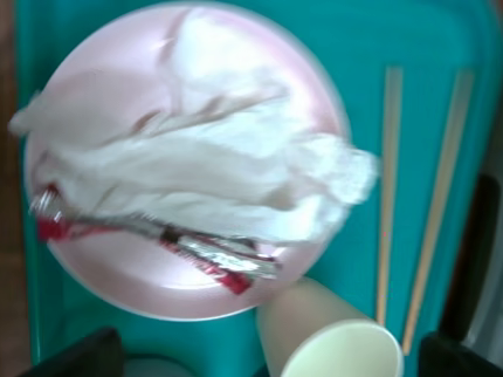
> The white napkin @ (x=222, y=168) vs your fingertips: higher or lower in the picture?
Higher.
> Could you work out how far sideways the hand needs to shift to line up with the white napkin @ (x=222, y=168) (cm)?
Left 3.1 cm.
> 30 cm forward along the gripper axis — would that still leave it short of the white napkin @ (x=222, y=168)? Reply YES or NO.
NO.
